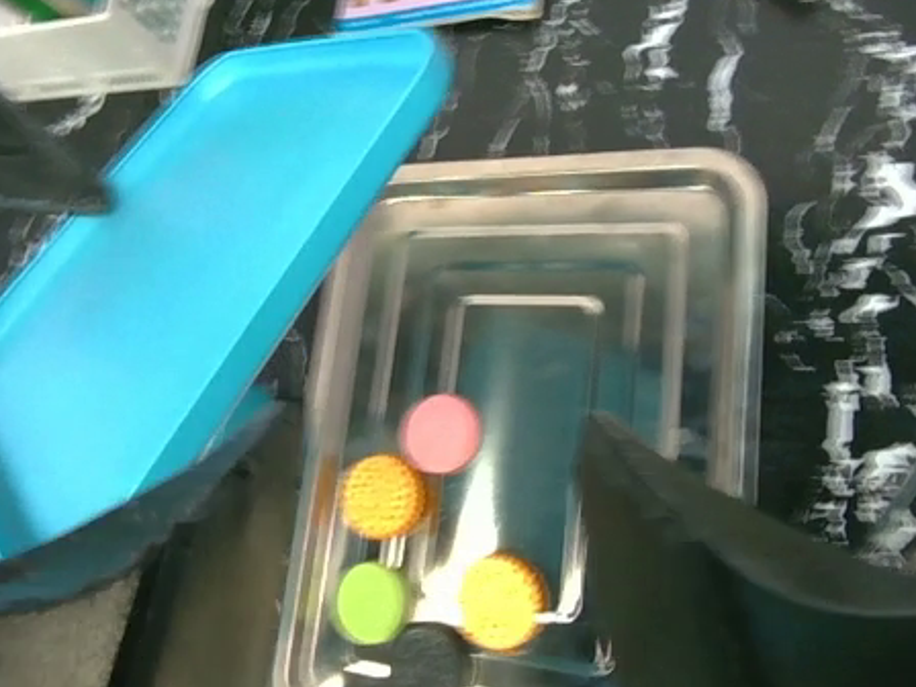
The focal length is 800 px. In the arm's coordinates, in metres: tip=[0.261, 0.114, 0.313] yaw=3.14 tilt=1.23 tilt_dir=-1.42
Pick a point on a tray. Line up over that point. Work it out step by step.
Tray: at (95, 379)
Going straight down, the gripper lands at: (666, 531)
Error right in the image ≈ -0.136 m
Error up in the image ≈ 0.035 m
Image right, in the arm's axes = (cos(yaw), sin(yaw)) = (cos(3.14), sin(3.14)) = (-1.000, 0.002)
Image up, in the arm's axes = (-sin(yaw), cos(yaw)) = (-0.002, -1.000)
Move = error right · image right + error up · image up = -0.136 · (-1.000, 0.002) + 0.035 · (-0.002, -1.000) = (0.136, -0.035) m
Goal = tip + move = (0.261, 0.114) + (0.136, -0.035) = (0.397, 0.079) m
Length of the move = √(0.136² + (-0.035)²) = 0.140 m
Lined up before the move (within 0.02 m)? 0.140 ≥ 0.02, so no
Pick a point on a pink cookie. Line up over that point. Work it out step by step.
Pink cookie: at (440, 434)
Going straight down, the gripper lands at: (666, 531)
Error right in the image ≈ -0.121 m
Error up in the image ≈ 0.059 m
Image right, in the arm's axes = (cos(yaw), sin(yaw)) = (cos(3.14), sin(3.14)) = (-1.000, 0.002)
Image up, in the arm's axes = (-sin(yaw), cos(yaw)) = (-0.002, -1.000)
Move = error right · image right + error up · image up = -0.121 · (-1.000, 0.002) + 0.059 · (-0.002, -1.000) = (0.121, -0.059) m
Goal = tip + move = (0.261, 0.114) + (0.121, -0.059) = (0.382, 0.055) m
Length of the move = √(0.121² + (-0.059)²) = 0.135 m
Lined up before the move (within 0.02 m)? 0.135 ≥ 0.02, so no
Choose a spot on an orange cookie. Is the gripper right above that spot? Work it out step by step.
Orange cookie: at (385, 495)
Going straight down, the gripper lands at: (666, 531)
Error right in the image ≈ -0.154 m
Error up in the image ≈ 0.025 m
Image right, in the arm's axes = (cos(yaw), sin(yaw)) = (cos(3.14), sin(3.14)) = (-1.000, 0.002)
Image up, in the arm's axes = (-sin(yaw), cos(yaw)) = (-0.002, -1.000)
Move = error right · image right + error up · image up = -0.154 · (-1.000, 0.002) + 0.025 · (-0.002, -1.000) = (0.154, -0.025) m
Goal = tip + move = (0.261, 0.114) + (0.154, -0.025) = (0.415, 0.089) m
Length of the move = √(0.154² + (-0.025)²) = 0.156 m
Lined up (within 0.02 m)? 0.156 ≥ 0.02, so no
